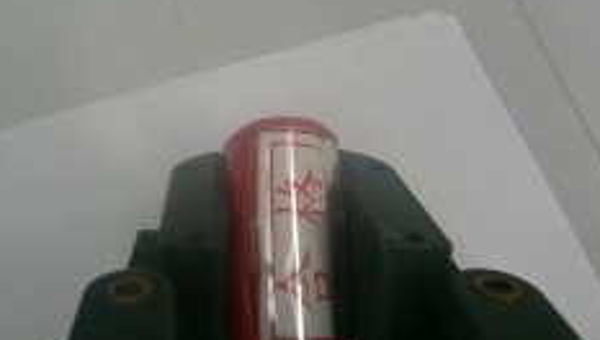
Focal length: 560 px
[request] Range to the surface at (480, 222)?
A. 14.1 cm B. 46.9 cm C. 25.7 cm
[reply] A
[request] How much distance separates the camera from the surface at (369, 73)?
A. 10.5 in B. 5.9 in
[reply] B
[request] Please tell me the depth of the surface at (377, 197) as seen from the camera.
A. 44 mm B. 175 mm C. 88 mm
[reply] C
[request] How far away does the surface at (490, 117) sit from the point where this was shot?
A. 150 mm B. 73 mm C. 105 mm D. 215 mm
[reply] A
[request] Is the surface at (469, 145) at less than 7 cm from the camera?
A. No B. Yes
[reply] A
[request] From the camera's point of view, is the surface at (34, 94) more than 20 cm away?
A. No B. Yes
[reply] A
